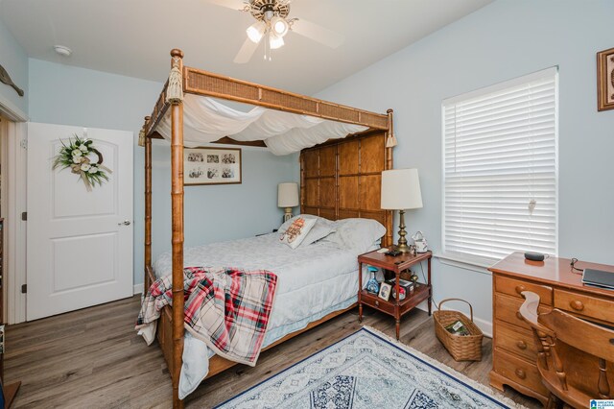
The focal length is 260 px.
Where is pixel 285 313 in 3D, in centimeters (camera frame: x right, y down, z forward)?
(-17, 87, 208)

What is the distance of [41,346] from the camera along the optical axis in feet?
7.54

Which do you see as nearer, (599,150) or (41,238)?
(599,150)

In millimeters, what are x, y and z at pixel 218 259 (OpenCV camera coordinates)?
(-877, 545, 2568)

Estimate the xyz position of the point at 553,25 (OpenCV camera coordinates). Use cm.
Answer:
(179, -130, 189)

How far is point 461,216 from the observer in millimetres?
2480

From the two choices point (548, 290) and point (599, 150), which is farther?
point (599, 150)

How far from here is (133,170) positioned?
11.1 feet

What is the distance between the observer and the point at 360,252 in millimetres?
2734

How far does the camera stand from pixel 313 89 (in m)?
4.01

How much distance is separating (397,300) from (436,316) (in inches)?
15.7

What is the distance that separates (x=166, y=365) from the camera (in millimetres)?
2014

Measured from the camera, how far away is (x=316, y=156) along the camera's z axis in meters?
3.96

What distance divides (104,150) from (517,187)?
4.31 metres

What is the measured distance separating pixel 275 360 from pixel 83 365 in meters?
1.50

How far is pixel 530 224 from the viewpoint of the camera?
206cm

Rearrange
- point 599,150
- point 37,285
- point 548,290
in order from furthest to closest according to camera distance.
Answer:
point 37,285, point 599,150, point 548,290

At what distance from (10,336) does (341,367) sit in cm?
310

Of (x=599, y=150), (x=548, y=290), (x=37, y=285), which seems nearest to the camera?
(x=548, y=290)

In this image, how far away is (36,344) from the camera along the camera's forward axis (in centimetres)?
233

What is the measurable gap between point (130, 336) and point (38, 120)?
259 cm

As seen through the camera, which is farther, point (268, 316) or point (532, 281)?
point (268, 316)

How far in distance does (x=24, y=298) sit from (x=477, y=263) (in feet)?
14.9
